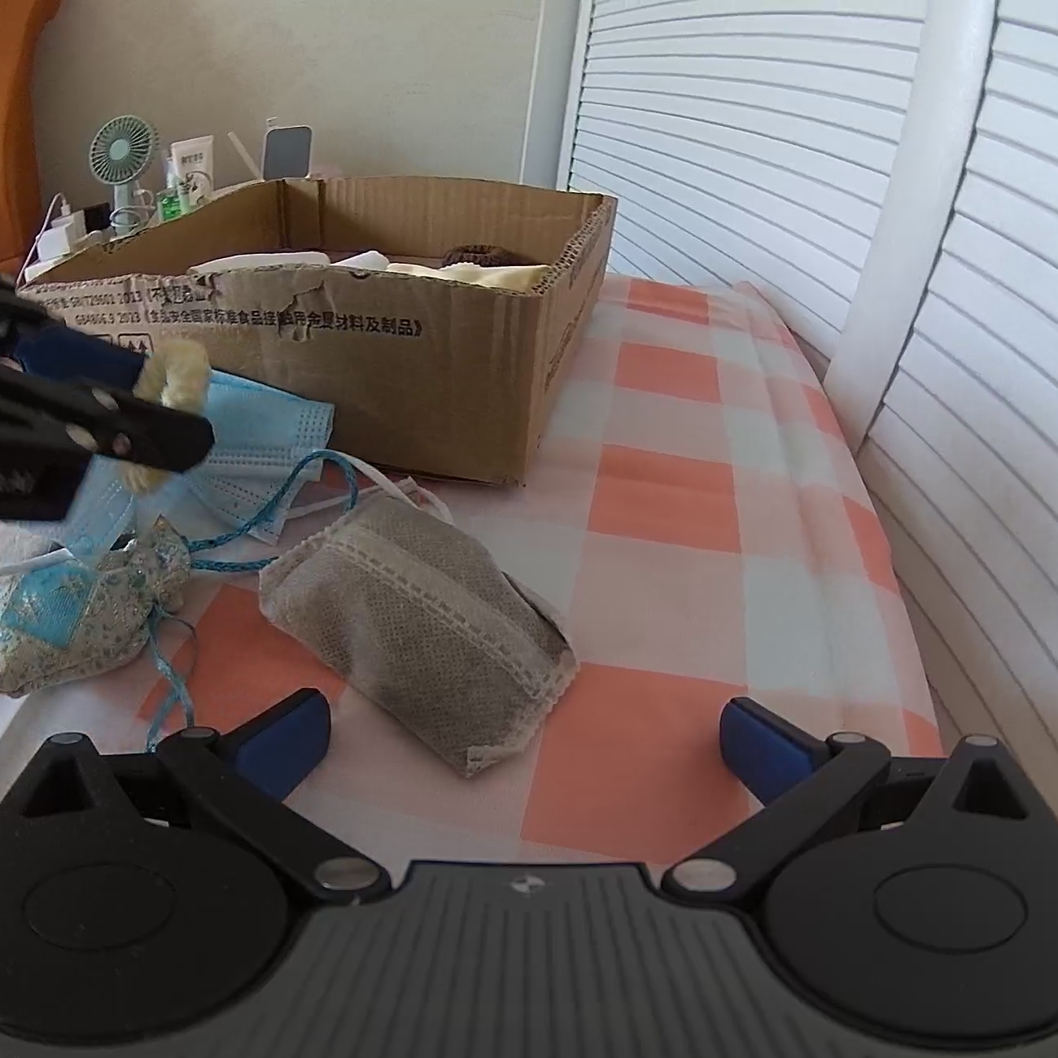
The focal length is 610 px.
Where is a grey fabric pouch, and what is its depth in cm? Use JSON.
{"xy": [426, 636], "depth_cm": 15.1}
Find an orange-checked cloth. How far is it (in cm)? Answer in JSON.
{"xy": [679, 505], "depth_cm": 22.4}
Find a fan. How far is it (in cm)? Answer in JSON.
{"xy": [121, 155], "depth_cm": 53.6}
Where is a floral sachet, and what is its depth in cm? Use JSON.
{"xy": [76, 611], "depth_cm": 13.6}
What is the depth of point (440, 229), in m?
0.38
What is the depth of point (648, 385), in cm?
29.1
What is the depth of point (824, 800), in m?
0.07
